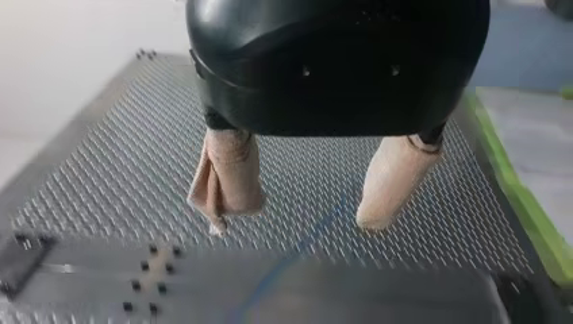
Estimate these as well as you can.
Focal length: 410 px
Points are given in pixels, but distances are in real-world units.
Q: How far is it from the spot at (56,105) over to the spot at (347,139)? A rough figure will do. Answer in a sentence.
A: Measured in 3D, the distance from the spot at (56,105) to the spot at (347,139) is 1.32 m.
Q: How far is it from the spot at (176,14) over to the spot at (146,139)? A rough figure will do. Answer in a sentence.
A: Measured in 3D, the distance from the spot at (176,14) to the spot at (146,139) is 0.82 m.
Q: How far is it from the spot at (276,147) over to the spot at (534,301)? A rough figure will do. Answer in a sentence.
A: Measured in 3D, the distance from the spot at (276,147) to the spot at (534,301) is 0.46 m.
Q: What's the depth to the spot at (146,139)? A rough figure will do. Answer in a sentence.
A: Relative to the camera, the spot at (146,139) sits at a depth of 0.74 m.
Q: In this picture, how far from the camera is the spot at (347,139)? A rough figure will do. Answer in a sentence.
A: Measured from the camera, the spot at (347,139) is 0.79 m away.
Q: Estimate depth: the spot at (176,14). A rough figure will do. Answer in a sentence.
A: By my estimate, the spot at (176,14) is 1.40 m from the camera.
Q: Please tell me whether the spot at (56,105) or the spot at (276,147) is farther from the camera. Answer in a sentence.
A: For the spot at (56,105) versus the spot at (276,147), the deeper object is the spot at (56,105).
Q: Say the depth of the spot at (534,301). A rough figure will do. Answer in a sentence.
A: The spot at (534,301) appears at a camera distance of 0.51 m.
